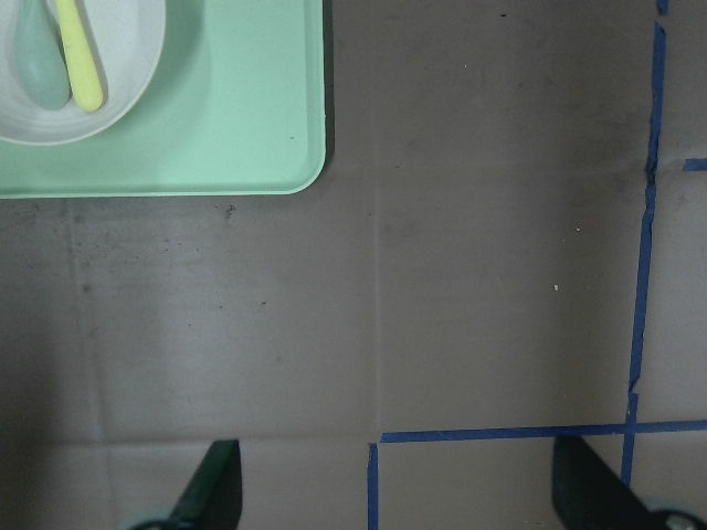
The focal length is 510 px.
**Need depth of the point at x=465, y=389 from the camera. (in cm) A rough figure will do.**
It's 46cm away.

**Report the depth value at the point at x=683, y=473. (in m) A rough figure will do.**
About 0.48m from the camera.

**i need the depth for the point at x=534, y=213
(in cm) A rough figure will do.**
43cm.

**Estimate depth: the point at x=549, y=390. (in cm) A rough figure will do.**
46cm.

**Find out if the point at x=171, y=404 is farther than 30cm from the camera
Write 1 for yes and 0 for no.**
1

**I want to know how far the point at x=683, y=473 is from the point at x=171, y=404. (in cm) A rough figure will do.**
Around 48cm, point to point.

